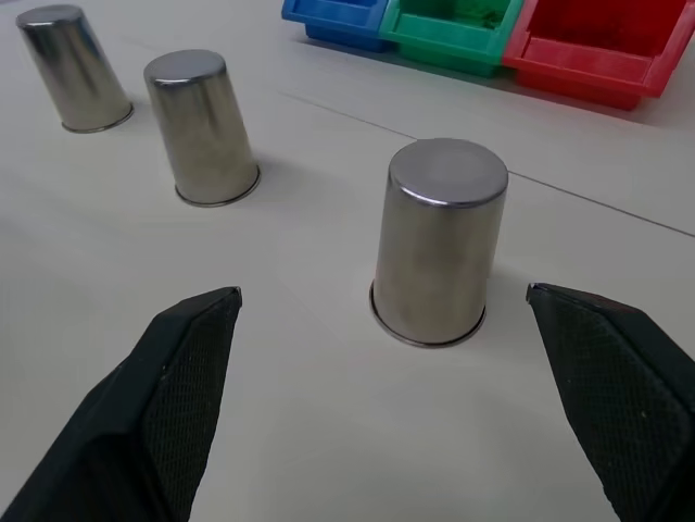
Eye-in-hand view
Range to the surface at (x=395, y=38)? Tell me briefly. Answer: It's about 38.8 cm away.
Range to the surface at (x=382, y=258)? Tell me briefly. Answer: It's about 19.5 cm away.
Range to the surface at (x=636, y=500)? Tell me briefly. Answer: It's about 6.5 cm away.
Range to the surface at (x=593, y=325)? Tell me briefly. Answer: It's about 7.8 cm away.
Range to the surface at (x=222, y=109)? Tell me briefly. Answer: It's about 24.6 cm away.
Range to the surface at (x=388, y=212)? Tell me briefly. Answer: It's about 17.9 cm away.
